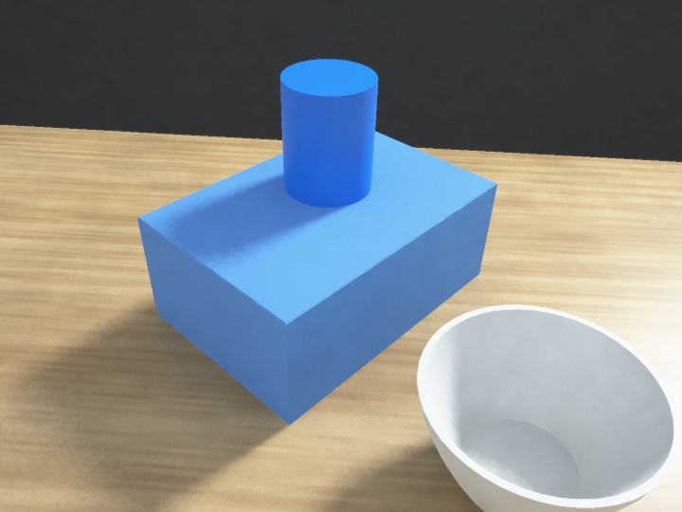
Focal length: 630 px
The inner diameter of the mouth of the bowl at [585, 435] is 7.7 centimeters.
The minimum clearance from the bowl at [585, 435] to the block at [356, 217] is 3.4 centimeters.
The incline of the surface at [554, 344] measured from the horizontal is 71 degrees.
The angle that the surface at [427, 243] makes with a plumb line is 0 degrees.
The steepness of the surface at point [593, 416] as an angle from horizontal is 64 degrees.
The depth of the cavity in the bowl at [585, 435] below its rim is 4.2 centimeters.
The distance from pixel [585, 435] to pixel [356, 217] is 12.2 centimeters.
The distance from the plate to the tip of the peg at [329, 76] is 5.0 centimeters.
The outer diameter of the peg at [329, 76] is 4.0 centimeters.
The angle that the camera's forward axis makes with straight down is 53 degrees.
